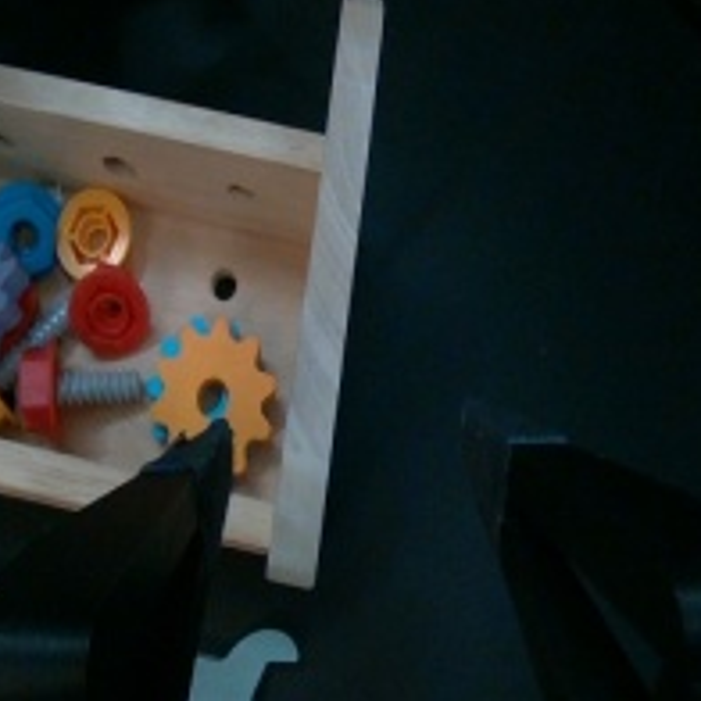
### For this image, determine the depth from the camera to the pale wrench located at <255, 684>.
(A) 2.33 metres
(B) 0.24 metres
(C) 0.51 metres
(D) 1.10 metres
B

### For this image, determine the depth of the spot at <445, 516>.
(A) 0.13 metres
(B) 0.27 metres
B

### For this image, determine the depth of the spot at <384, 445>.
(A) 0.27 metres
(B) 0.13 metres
A

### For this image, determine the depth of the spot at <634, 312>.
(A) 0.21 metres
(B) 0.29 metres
B

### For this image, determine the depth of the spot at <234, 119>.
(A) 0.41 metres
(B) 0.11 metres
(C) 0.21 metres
C

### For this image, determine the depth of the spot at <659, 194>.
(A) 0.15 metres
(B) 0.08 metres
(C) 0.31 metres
C

